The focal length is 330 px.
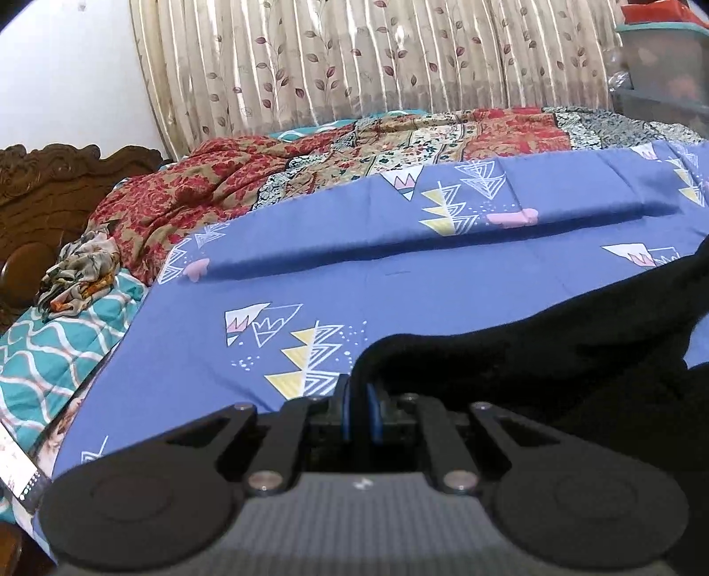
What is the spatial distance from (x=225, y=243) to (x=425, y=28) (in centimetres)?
106.5

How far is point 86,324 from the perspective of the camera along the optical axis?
47.3cm

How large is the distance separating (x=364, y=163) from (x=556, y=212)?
38.0 centimetres

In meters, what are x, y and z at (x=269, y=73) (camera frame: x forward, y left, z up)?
(1.012, 0.365, 0.893)

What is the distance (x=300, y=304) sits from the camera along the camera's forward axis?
1.523 ft

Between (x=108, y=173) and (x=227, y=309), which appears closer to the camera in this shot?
(x=227, y=309)

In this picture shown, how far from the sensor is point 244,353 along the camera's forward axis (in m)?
0.393

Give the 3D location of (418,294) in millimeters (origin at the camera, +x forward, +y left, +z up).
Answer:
(420, -71, 12)

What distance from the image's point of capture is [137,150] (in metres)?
0.978

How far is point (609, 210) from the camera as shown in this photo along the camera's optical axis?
432 mm

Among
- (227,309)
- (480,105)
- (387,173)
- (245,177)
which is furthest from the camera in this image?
(480,105)

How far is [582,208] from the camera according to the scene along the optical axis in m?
0.444

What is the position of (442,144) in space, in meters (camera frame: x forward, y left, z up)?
(0.619, -0.165, 0.332)

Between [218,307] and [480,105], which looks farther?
[480,105]

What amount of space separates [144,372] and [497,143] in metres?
0.748

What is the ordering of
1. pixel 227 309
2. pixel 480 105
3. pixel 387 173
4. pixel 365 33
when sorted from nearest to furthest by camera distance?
pixel 227 309 < pixel 387 173 < pixel 365 33 < pixel 480 105

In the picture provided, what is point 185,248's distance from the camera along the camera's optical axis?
0.665m

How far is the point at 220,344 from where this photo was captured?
0.426 metres

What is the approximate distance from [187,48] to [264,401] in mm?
1453

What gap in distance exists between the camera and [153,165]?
1.067 m

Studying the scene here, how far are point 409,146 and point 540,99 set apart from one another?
0.834 m

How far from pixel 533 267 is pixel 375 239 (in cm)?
24.7

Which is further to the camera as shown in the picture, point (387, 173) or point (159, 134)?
point (159, 134)
